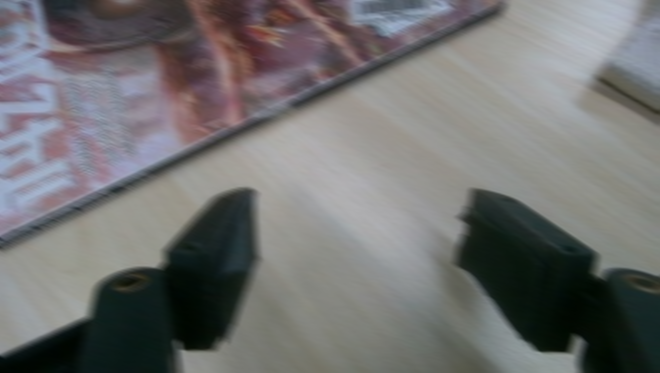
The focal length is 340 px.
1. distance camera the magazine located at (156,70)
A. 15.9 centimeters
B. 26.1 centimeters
A
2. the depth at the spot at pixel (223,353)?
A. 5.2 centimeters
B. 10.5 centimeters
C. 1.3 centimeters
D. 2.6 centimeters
B
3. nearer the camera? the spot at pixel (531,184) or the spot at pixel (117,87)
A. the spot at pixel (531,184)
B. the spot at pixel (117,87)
A
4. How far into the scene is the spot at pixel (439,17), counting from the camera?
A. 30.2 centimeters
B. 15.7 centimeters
B
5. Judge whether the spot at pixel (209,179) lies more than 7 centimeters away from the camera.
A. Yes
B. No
A
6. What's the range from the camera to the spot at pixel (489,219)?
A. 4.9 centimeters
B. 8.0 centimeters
B
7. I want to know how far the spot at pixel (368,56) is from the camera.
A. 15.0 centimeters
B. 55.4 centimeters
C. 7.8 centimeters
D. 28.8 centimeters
A
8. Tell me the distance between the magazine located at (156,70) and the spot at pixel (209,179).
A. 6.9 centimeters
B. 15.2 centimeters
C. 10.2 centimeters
A
